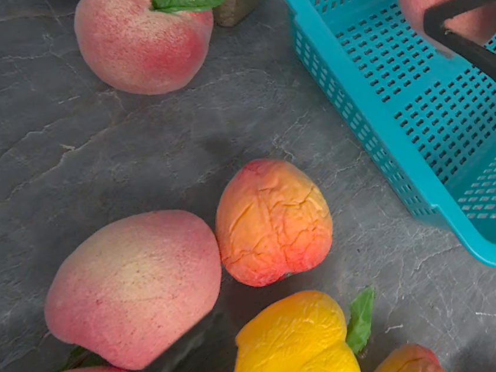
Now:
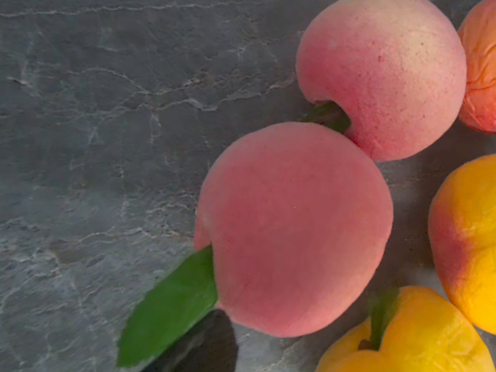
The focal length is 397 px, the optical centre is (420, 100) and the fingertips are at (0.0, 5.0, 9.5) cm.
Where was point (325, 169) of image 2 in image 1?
out of view
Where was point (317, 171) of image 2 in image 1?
out of view
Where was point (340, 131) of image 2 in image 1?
[95, 364]
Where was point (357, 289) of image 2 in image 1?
out of view
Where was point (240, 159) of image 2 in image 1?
out of view
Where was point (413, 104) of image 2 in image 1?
[142, 323]
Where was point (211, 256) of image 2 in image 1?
out of view
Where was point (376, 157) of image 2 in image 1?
[134, 370]
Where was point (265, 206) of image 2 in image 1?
out of view
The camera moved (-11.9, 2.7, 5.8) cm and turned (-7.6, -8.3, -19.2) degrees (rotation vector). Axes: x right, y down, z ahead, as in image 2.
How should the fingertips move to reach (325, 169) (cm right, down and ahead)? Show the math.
Match in image 1: out of view, so can't triangulate
Depth by eye: about 13.8 cm
Right of the camera: about -3.3 cm
Down from the camera: about 2.2 cm
From the fingertips = (right, down, depth) - fingertips = (-3.3, 2.2, 13.8) - (0.0, 5.0, 9.5) = (-3.3, -2.8, 4.3) cm
Between the fingers? no
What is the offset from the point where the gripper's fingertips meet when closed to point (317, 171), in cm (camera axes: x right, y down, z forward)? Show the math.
Match in image 1: out of view, so can't triangulate
Depth by eye: about 13.5 cm
Right of the camera = (x - centre x) * depth / focal length = (317 - 420) * 13.5 / 397 = -3.5 cm
Down from the camera = (y - centre y) * depth / focal length = (171 - 100) * 13.5 / 397 = 2.4 cm
From the fingertips = (right, down, depth) - fingertips = (-3.5, 2.4, 13.5) - (0.0, 5.0, 9.5) = (-3.5, -2.6, 4.0) cm
Between the fingers? no
